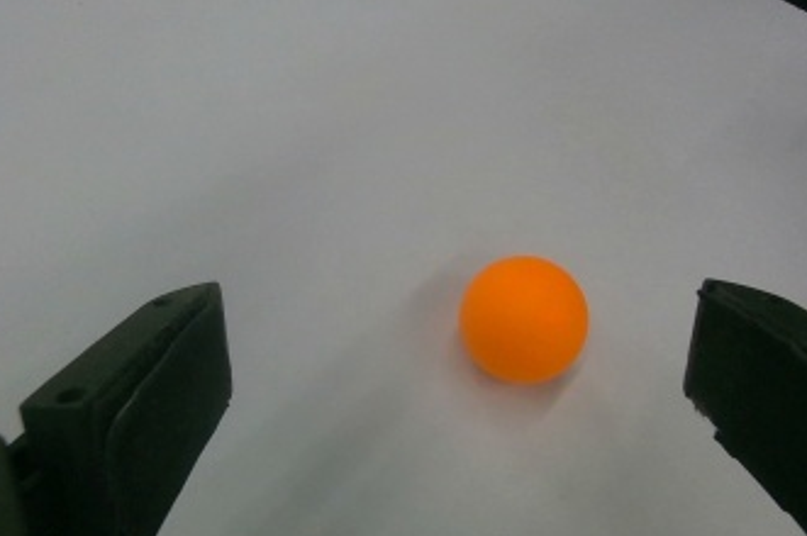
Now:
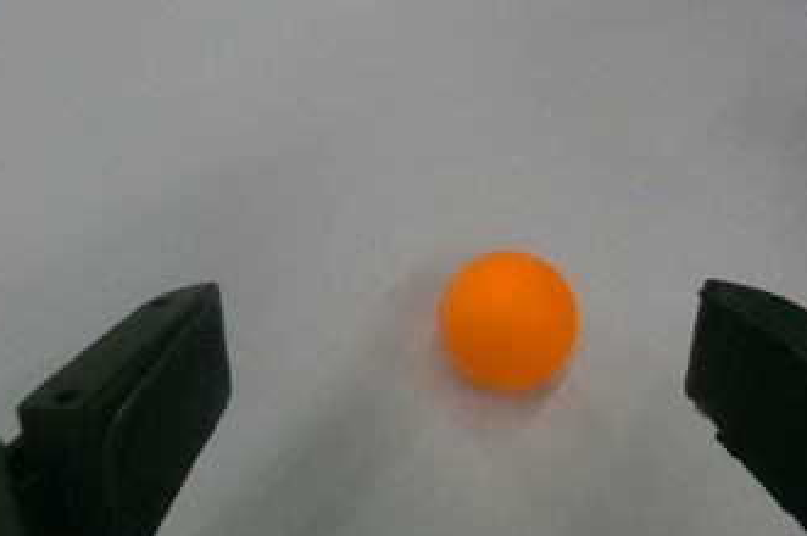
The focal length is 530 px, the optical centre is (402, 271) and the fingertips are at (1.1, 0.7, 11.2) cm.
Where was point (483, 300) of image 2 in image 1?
[501, 301]
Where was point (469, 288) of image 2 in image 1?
[487, 291]
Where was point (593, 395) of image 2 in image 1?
[602, 390]
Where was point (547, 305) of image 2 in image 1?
[560, 306]
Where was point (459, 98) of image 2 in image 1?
[472, 112]
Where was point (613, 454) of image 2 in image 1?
[620, 446]
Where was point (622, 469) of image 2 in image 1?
[629, 460]
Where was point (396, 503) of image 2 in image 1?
[412, 492]
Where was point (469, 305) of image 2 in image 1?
[487, 307]
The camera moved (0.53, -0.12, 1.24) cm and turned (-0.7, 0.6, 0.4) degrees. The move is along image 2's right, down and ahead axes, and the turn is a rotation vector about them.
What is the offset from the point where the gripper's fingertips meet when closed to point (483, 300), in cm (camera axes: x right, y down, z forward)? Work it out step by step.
In image 1: (501, 301)
Lens distortion: small, but the parallax is too slight for a reliable depth
Estimated depth ≈ 14.0 cm
Right of the camera = (x − centre x) × depth ÷ focal length = (483 − 402) × 14.0 ÷ 530 = 2.1 cm
Down from the camera = (y − centre y) × depth ÷ focal length = (300 − 271) × 14.0 ÷ 530 = 0.8 cm
Offset = (right, down, depth) − fingertips = (2.1, 0.8, 14.0) − (1.1, 0.7, 11.2) = (1.0, 0.1, 2.8) cm
Between the fingers? no
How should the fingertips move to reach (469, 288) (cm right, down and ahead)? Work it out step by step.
In image 1: (487, 291)
Lens distortion: small
With the camera's turn undone = (487, 291) rotated by (0.7, -0.6, -0.4) degrees = (481, 284)
Disparity in x = 481 − 469 = 12 px
Pixels from centre = 481 − 402 = 79 px
Depth = (focal length × move right − pixels from centre × move ahead) ÷ disparity = (530 × 0.53 − 79 × 1.24) ÷ 12 = (280.9 − 97.96) ÷ 12 = 182.94 ÷ 12 = 15.2 cm
Right of the camera = (x − centre x) × depth ÷ focal length = (469 − 402) × 15.2 ÷ 530 = 1.9 cm
Down from the camera = (y − centre y) × depth ÷ focal length = (288 − 271) × 15.2 ÷ 530 = 0.5 cm
Offset = (right, down, depth) − fingertips = (1.9, 0.5, 15.2) − (1.1, 0.7, 11.2) = (0.8, -0.2, 4.0) cm
Between the fingers? no
